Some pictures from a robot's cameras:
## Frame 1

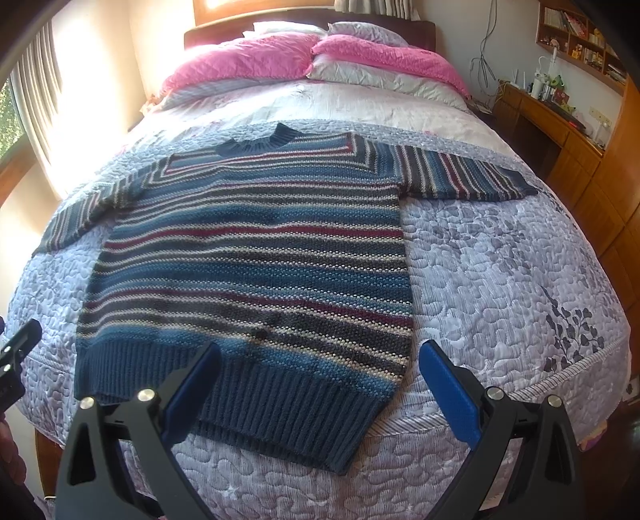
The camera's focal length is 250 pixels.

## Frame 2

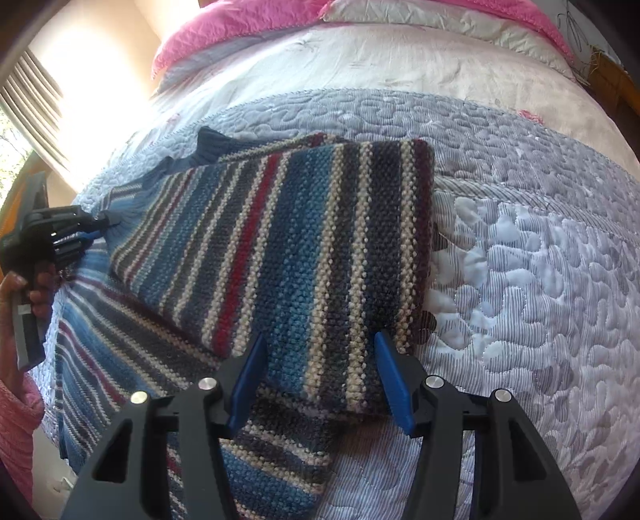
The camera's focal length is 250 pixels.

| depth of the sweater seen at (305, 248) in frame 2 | 15 cm |
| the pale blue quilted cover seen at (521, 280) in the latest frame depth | 12 cm |
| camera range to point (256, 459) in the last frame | 11 cm |
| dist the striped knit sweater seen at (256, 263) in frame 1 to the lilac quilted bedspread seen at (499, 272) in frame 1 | 34 cm |
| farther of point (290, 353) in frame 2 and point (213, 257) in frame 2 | point (213, 257) in frame 2 |
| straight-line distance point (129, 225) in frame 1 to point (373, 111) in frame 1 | 74 cm |
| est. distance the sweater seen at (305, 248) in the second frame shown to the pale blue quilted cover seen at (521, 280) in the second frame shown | 15 cm |
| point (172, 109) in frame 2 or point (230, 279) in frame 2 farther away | point (172, 109) in frame 2 |
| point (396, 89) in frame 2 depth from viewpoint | 24 cm |
